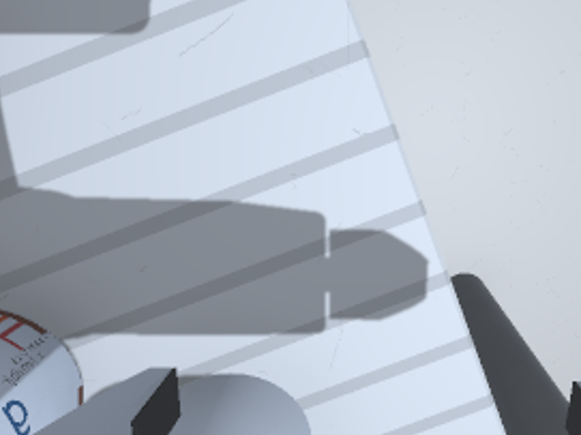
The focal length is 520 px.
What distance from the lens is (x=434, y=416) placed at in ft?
0.79

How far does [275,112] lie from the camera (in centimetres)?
22.0

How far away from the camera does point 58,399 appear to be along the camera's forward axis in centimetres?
23.4

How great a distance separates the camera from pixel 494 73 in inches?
34.19

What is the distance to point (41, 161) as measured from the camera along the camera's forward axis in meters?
0.24

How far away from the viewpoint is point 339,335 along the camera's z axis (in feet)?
0.78

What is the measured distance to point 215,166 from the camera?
0.749 feet

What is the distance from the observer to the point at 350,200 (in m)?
0.22
